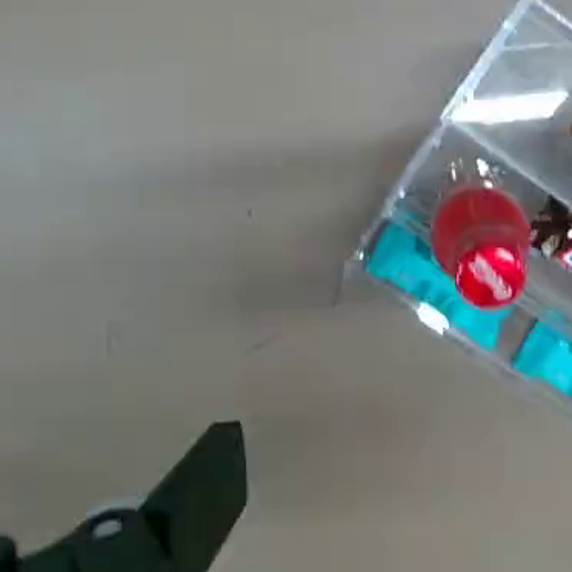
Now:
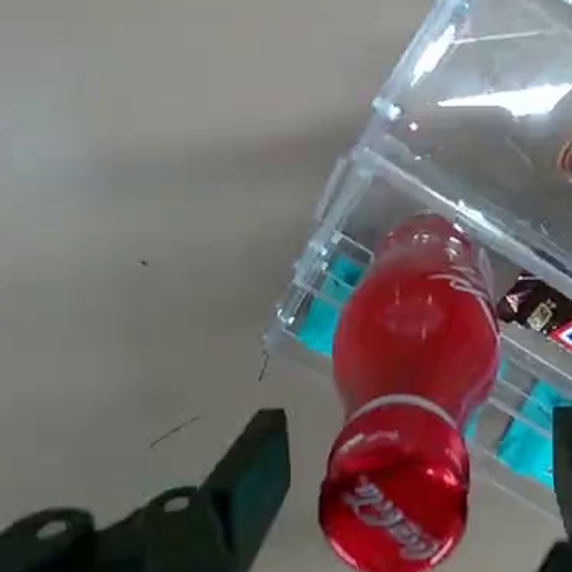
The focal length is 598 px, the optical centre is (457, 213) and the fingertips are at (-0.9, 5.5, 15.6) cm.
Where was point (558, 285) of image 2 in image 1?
[566, 210]
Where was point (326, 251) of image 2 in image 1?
[395, 203]
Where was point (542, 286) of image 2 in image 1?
[553, 220]
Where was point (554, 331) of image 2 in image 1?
[560, 254]
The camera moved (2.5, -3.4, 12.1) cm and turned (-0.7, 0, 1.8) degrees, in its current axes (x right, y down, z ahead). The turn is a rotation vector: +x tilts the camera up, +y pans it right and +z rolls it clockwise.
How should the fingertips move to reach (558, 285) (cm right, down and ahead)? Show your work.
In image 1: (566, 210)
Lens distortion: small
Without the rotation = (566, 210) rotated by (0.7, 0, -1.8) degrees = (566, 199)
Disparity in y = 199 - 285 = -86 px
Pixels from centre = 199 - 213 = -14 px
Depth = (focal length × move down - pixels from centre × move ahead) / disparity = (598 × (-3.4) - (-14) × 12.1) / (-86) = (-2033.2 - (-169.4)) / (-86) = -1863.8 / (-86) = 21.7 cm
Right of the camera = (x - centre x) × depth / focal length = (558 - 457) × 21.7 / 598 = 3.7 cm
Down from the camera = (y - centre y) × depth / focal length = (285 - 213) × 21.7 / 598 = 2.6 cm
Offset = (right, down, depth) - fingertips = (3.7, 2.6, 21.7) - (-0.9, 5.5, 15.6) = (4.6, -2.9, 6.1) cm
Would the fingertips close on that exact spot? no
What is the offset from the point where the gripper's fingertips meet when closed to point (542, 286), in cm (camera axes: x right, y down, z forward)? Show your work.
In image 1: (553, 220)
Lens distortion: small
Without the rotation = (553, 220) rotated by (0.7, 0, -1.8) degrees = (553, 210)
Disparity in y = 210 - 286 = -76 px
Pixels from centre = 210 - 213 = -3 px
Depth = (focal length × move down - pixels from centre × move ahead) / disparity = (598 × (-3.4) - (-3) × 12.1) / (-76) = (-2033.2 - (-36.3)) / (-76) = -1996.9 / (-76) = 26.3 cm
Right of the camera = (x - centre x) × depth / focal length = (542 - 457) × 26.3 / 598 = 3.7 cm
Down from the camera = (y - centre y) × depth / focal length = (286 - 213) × 26.3 / 598 = 3.2 cm
Offset = (right, down, depth) - fingertips = (3.7, 3.2, 26.3) - (-0.9, 5.5, 15.6) = (4.6, -2.3, 10.7) cm
Would the fingertips close on that exact spot? no
